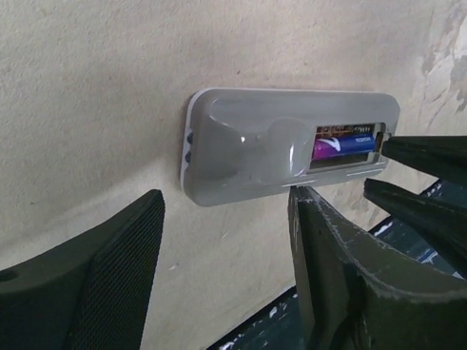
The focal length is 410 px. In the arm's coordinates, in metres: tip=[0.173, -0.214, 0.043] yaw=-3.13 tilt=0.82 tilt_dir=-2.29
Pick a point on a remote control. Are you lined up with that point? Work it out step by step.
Remote control: at (253, 145)
Going straight down, the gripper lands at: (205, 175)
Gap right in the image ~ 0.020 m
Gap up in the image ~ 0.010 m
Image right, in the arm's axes = (cos(yaw), sin(yaw)) = (cos(-3.13), sin(-3.13)) = (-1.000, -0.012)
Image up, in the arm's axes = (-sin(yaw), cos(yaw)) = (0.012, -1.000)
Move = gap right * image right + gap up * image up = 0.020 * (-1.000, -0.012) + 0.010 * (0.012, -1.000) = (-0.020, -0.010) m
New position = tip + move = (0.173, -0.214) + (-0.020, -0.010) = (0.153, -0.224) m
Distance to move = sqrt((-0.020)**2 + (-0.010)**2) = 0.022 m
Lined up (within 0.02 m)? 0.022 >= 0.02, so no
